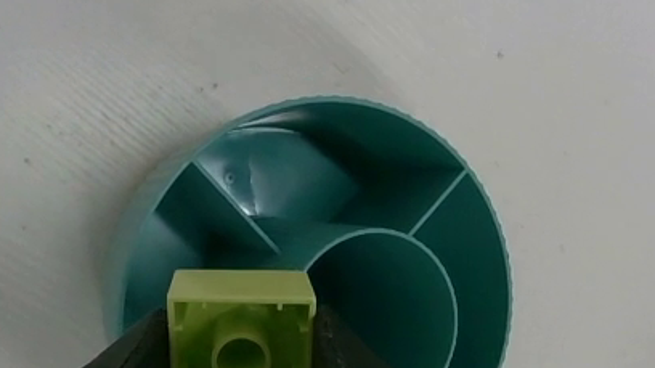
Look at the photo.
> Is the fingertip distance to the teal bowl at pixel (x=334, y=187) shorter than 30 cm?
Yes
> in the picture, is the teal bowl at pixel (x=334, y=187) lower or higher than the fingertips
Higher
